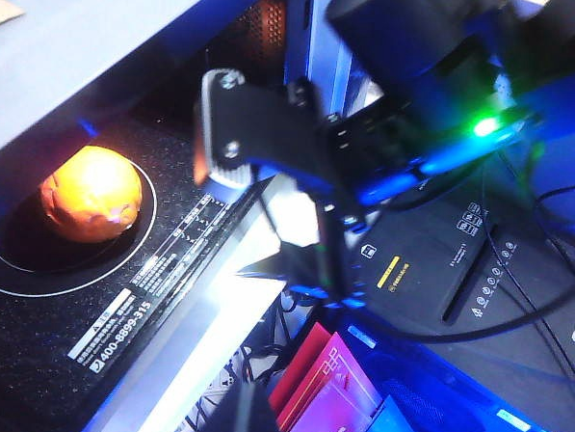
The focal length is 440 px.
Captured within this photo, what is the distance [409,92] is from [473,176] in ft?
2.189

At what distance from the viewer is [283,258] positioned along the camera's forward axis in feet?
0.831

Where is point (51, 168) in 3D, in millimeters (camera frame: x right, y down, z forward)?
(-89, -18, 166)

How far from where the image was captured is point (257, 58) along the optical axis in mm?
349

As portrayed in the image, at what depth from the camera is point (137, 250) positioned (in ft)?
1.217

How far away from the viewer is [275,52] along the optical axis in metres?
0.339

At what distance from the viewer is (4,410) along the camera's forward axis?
290 millimetres

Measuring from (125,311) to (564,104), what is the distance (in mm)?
312

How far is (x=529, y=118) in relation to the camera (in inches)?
7.85

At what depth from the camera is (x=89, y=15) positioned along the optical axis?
0.605 ft

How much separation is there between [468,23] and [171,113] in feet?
1.119

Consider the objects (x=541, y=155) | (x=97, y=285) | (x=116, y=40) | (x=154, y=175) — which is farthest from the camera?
(x=541, y=155)

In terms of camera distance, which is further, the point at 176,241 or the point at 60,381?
the point at 176,241

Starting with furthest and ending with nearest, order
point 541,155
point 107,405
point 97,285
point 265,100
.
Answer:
point 541,155 → point 97,285 → point 107,405 → point 265,100

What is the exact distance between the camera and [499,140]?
212mm

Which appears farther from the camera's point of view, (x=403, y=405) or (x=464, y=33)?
(x=403, y=405)

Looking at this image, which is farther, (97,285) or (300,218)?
(300,218)

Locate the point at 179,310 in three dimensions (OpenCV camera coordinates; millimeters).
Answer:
(-87, 76, 355)

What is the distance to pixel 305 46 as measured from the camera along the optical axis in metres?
0.357

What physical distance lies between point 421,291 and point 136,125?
1.557 feet

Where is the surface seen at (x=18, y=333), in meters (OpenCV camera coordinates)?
(-0.197, 0.086, 0.323)

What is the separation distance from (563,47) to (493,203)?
0.658 meters

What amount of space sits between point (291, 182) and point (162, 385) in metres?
0.231
